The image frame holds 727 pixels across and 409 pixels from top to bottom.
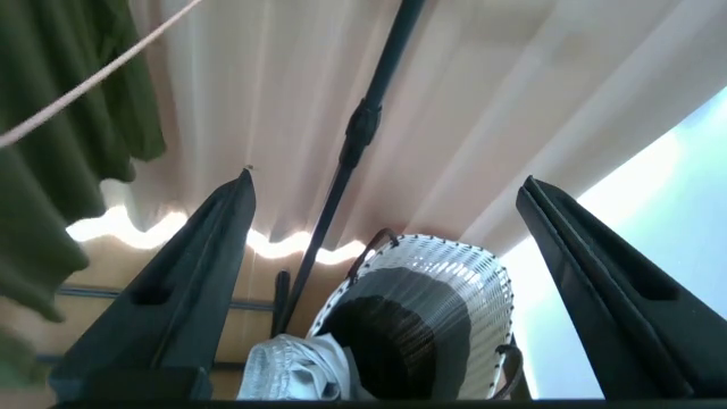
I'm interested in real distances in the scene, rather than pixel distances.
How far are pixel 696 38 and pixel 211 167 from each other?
904mm

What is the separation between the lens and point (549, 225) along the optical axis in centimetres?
13.7

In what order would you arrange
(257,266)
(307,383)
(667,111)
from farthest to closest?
(257,266)
(667,111)
(307,383)

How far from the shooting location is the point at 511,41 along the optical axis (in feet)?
1.969

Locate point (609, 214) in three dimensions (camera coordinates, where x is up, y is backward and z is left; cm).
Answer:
(-2.0, -85.1, -56.8)

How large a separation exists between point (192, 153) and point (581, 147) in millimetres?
835

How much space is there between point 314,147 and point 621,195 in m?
0.682

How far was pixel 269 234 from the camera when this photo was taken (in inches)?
39.24

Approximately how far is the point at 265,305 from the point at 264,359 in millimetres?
496

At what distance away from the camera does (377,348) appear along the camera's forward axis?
96.0cm

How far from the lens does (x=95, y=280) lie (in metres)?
0.852

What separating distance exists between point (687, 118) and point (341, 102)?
661mm

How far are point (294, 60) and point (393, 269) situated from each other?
1.565 ft

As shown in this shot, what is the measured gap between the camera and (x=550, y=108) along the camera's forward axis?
0.739m

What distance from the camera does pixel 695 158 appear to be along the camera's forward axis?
27.58 inches

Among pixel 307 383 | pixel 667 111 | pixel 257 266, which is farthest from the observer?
pixel 257 266

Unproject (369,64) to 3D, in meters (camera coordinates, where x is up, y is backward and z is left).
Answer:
(0.230, -0.606, -0.012)

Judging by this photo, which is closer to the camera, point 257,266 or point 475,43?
point 475,43

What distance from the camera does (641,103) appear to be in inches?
28.58

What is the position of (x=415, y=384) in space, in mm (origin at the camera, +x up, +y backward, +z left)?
(-455, -944, -135)

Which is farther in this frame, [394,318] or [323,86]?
[394,318]

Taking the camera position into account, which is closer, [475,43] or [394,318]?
[475,43]

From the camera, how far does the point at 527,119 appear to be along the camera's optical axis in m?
0.761
